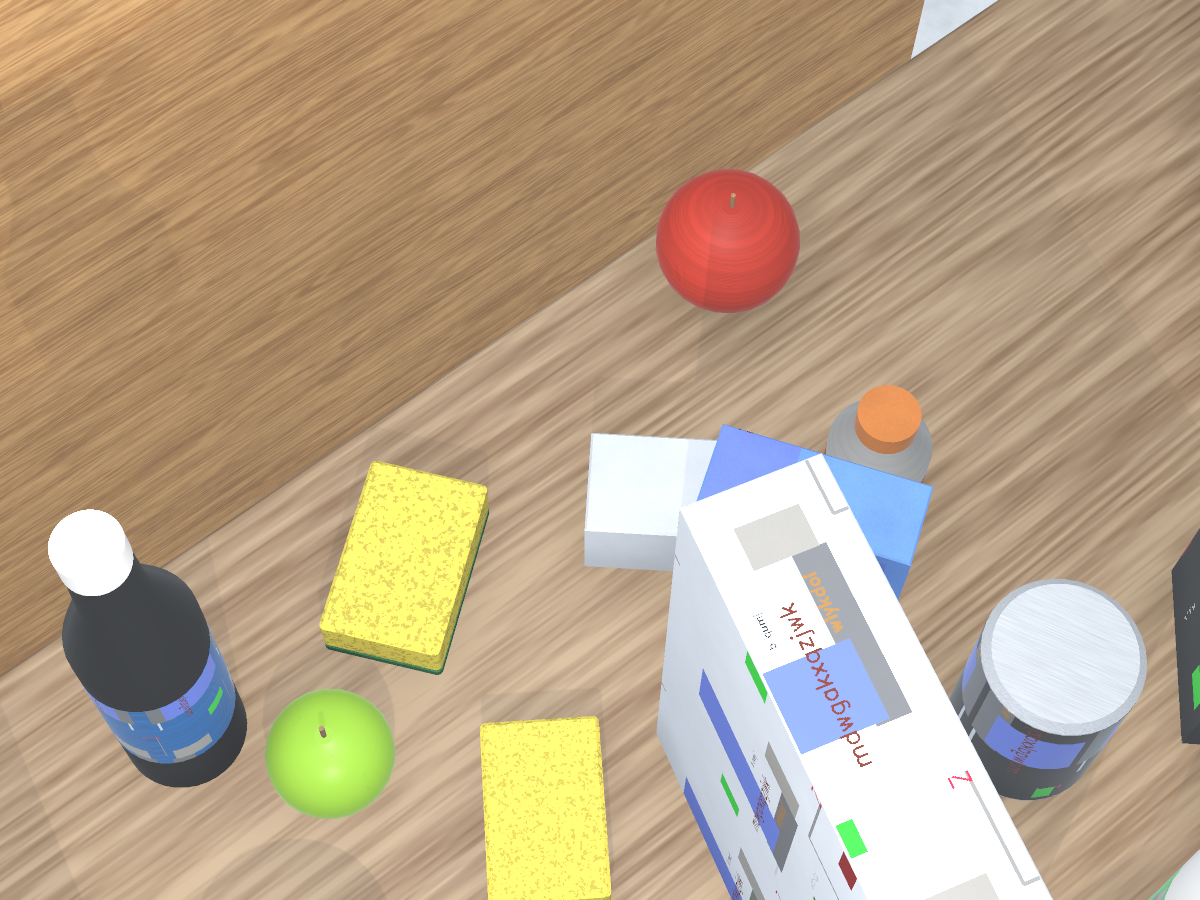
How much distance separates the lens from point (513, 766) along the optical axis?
1.00 metres

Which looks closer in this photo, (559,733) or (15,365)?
(559,733)

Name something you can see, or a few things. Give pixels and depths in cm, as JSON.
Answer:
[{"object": "sponge", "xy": [405, 567], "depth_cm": 104.2}, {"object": "can", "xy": [1049, 685], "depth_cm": 93.6}]

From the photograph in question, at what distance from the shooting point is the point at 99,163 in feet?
4.44

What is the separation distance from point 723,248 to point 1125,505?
0.25m

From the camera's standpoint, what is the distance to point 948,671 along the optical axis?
105.4 cm

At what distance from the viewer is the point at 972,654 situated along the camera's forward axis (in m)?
0.97

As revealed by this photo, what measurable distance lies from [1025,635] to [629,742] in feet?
0.68

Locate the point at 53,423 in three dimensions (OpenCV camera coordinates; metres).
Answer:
(-0.400, -0.019, 1.551)

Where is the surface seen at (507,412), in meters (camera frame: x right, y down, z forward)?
(-0.049, -0.020, 1.114)

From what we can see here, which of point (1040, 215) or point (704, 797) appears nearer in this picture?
point (704, 797)

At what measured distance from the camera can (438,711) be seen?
1043mm

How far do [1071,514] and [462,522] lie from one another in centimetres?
31.3

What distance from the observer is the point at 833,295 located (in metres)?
1.15

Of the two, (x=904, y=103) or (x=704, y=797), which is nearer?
(x=704, y=797)

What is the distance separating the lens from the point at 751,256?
1085 millimetres

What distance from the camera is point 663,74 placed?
1764 millimetres

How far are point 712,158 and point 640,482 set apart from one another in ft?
3.13
